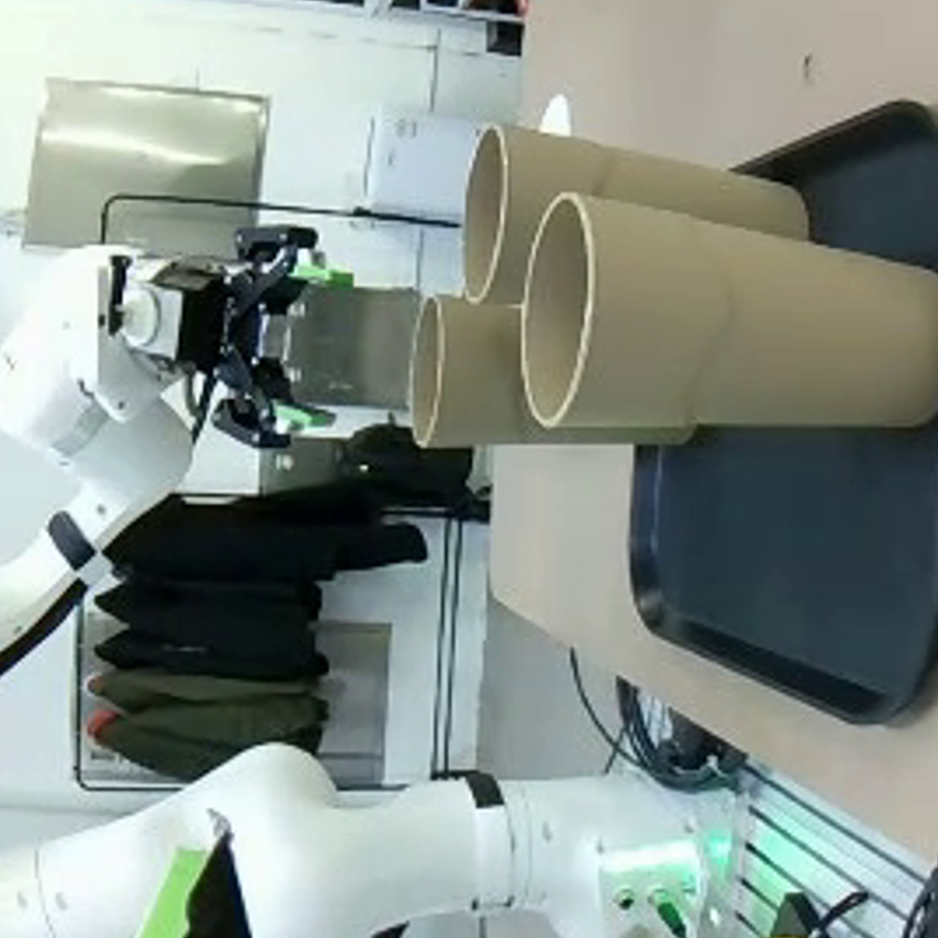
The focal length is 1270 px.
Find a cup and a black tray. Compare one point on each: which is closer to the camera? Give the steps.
Cup: pixel (670, 323), depth ~ 43.3 cm
Black tray: pixel (785, 551), depth ~ 62.0 cm
Comparison: 43.3 < 62.0
Closer to the camera: cup
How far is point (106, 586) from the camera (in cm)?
386.5
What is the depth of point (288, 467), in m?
4.143
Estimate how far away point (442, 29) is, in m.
4.278
